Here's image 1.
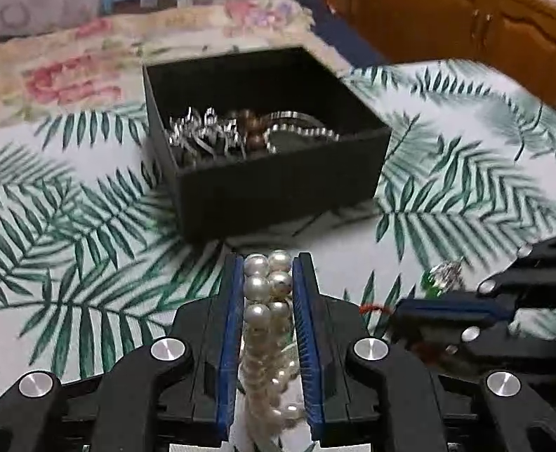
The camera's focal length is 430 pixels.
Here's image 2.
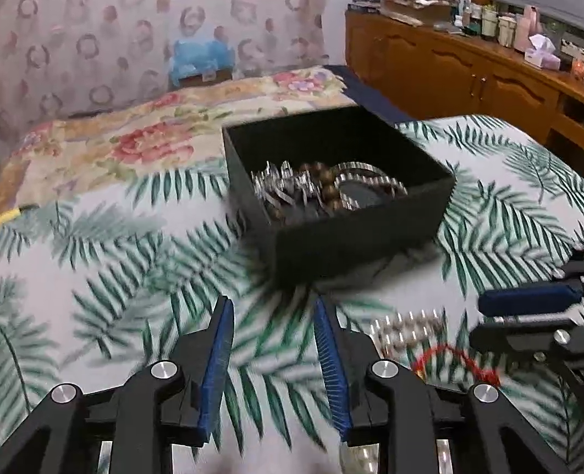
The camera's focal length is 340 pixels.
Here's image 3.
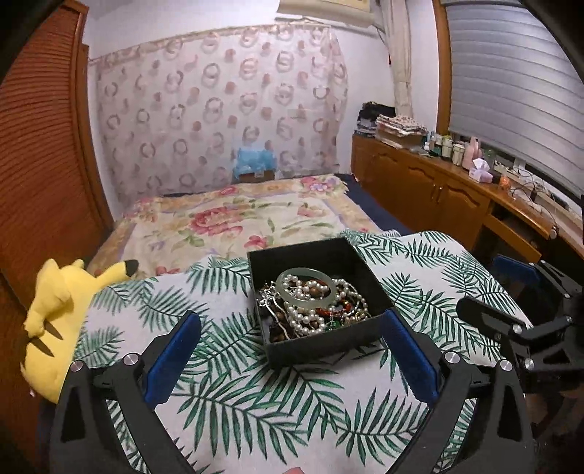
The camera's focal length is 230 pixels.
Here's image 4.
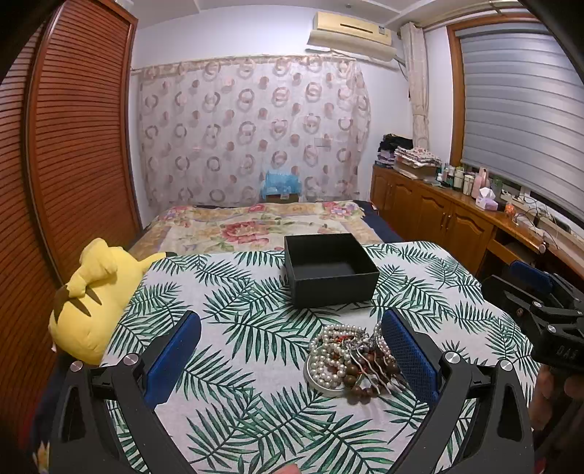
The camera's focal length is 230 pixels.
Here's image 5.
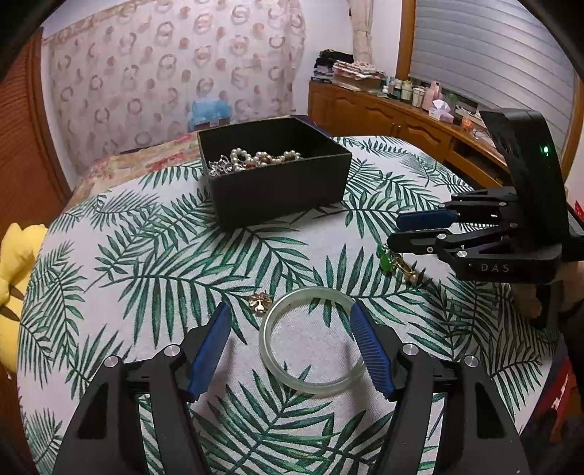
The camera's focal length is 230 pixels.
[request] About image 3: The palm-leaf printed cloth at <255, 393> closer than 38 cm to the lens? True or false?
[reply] true
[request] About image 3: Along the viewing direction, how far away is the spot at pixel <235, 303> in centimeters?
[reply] Looks like 27.3 cm.
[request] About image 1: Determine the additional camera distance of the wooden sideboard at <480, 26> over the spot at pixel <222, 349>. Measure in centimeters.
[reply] The wooden sideboard at <480, 26> is 118.9 cm farther back.
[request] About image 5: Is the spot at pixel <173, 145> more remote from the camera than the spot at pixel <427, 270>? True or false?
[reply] true
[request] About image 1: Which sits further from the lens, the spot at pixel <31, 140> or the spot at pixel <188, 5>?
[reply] The more distant is the spot at pixel <188, 5>.
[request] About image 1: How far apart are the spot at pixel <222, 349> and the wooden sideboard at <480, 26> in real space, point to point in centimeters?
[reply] The distance is about 156.1 cm.
